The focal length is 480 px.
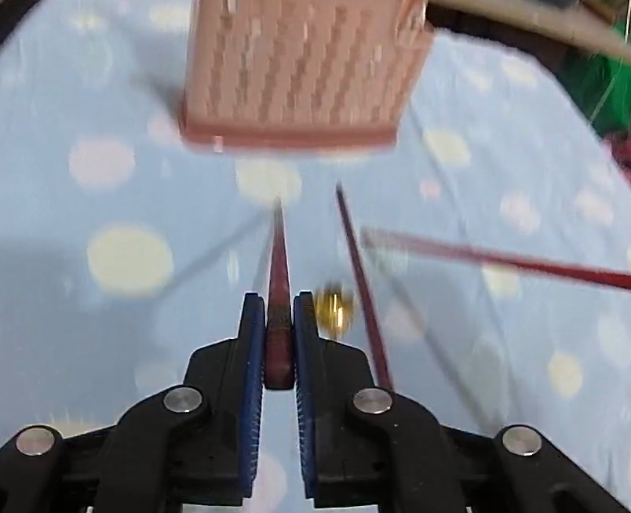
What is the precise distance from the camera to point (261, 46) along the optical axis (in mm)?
295

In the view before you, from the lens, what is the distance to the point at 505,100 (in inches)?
20.16

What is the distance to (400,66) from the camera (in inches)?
13.36

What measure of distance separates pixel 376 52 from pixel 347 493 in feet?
1.041

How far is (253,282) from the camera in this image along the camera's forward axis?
0.958 feet

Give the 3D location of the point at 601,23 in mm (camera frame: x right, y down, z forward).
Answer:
(626, -463, 811)

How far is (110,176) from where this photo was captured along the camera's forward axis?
0.310 metres

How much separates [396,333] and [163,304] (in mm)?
140

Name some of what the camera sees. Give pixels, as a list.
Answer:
- dark red chopstick (277,267)

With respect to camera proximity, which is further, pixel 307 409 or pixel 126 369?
pixel 126 369

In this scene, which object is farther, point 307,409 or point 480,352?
point 480,352

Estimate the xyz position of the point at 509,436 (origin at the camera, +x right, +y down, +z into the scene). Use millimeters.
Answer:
(31, 30, 69)

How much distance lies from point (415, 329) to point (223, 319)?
118mm

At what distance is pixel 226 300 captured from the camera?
0.922 feet

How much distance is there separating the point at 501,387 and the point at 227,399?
0.823 ft

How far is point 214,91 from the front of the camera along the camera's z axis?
1.052 ft

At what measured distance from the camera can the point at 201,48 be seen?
0.291 m

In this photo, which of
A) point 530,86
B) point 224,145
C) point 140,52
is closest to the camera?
point 224,145
